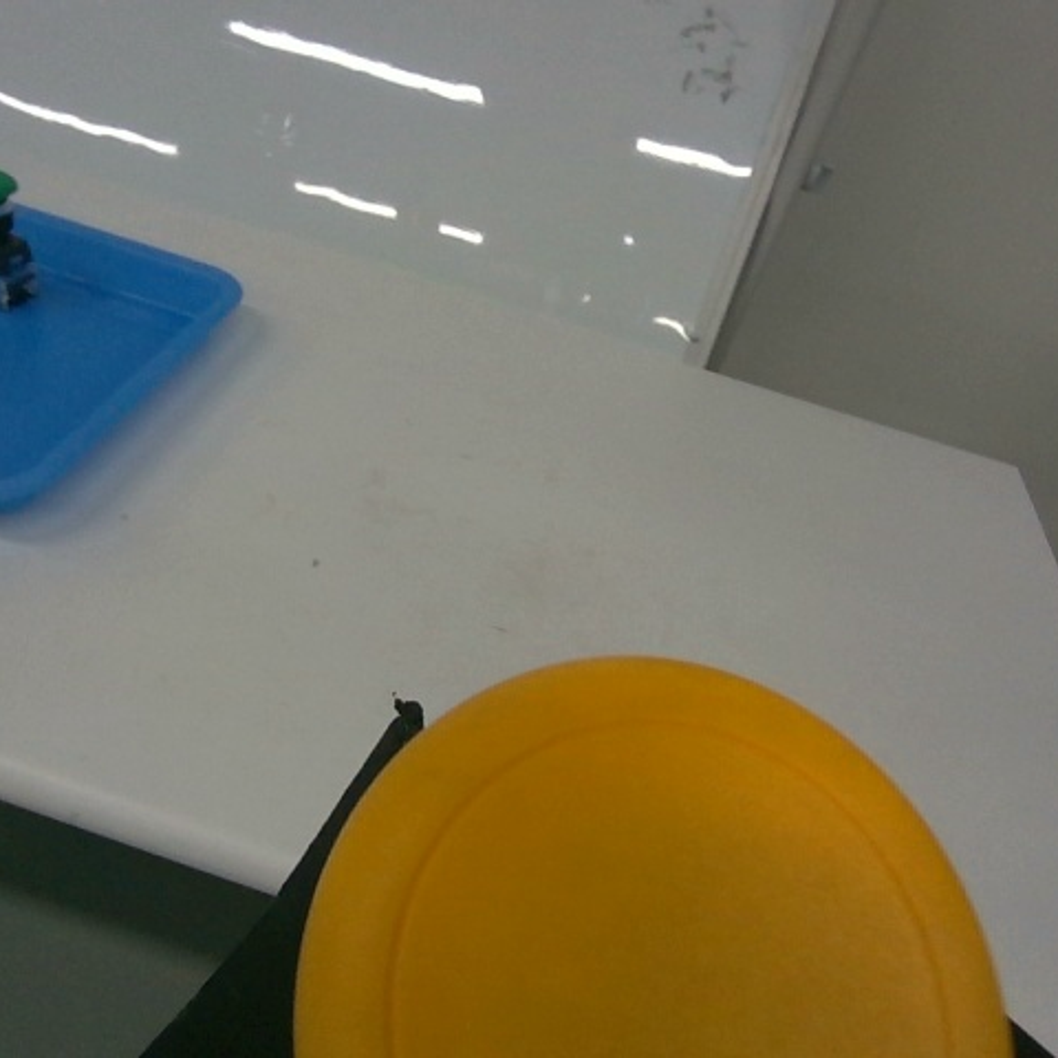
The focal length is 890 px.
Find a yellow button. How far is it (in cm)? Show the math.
Pixel: (653, 871)
Edges: (331, 857), (946, 857)
Span in pixels = 946 - 331 = 615 px
Physical span: about 5.0 cm
Distance from the camera = focal length * physical span / span in pixels = 890 * 5.0 / 615 = 7.2 cm
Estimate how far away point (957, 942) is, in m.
0.064
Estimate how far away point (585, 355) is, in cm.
66.4
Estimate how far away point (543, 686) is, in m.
0.085
